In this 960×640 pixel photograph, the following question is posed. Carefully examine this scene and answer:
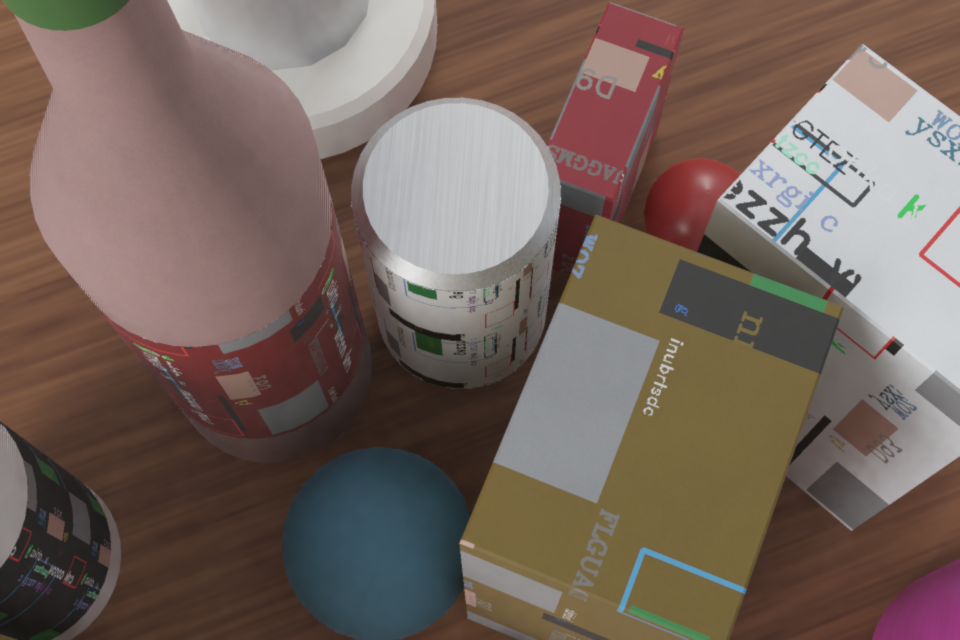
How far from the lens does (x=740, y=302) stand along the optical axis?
14.74 inches

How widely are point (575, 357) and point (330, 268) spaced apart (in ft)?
0.281

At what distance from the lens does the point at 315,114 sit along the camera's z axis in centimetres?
54.4

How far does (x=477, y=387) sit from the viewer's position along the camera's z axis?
54.1 cm

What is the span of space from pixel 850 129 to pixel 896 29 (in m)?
0.217

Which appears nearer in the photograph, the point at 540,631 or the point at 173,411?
the point at 540,631

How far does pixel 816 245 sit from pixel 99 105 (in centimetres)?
19.6

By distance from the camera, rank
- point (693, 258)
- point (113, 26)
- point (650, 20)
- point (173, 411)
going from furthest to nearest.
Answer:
point (173, 411) > point (650, 20) > point (693, 258) > point (113, 26)

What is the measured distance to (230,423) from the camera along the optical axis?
0.479m

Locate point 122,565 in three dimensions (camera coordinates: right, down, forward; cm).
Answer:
(-13.3, 9.1, 52.5)

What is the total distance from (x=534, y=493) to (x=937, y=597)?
0.166 metres

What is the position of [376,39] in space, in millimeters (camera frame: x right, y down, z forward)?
(-41, -110, 554)

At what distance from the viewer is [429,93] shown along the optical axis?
585mm

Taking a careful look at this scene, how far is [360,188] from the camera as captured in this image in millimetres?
440

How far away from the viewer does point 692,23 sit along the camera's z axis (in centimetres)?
59.5

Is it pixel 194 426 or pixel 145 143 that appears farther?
pixel 194 426

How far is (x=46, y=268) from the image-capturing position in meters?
0.562

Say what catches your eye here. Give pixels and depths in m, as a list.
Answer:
- ball (376, 544): 0.460 m
